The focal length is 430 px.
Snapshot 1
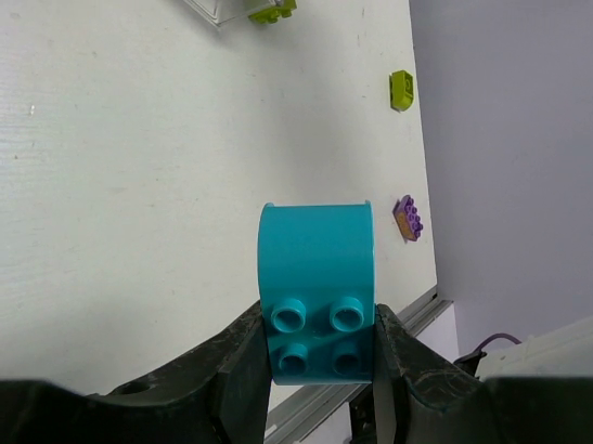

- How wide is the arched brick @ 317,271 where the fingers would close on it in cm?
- 3.2 centimeters
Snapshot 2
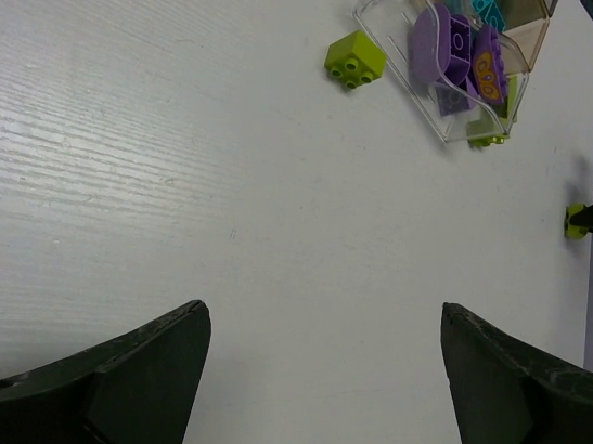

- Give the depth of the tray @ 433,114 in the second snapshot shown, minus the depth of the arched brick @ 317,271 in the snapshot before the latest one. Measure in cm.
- 29.0 centimeters
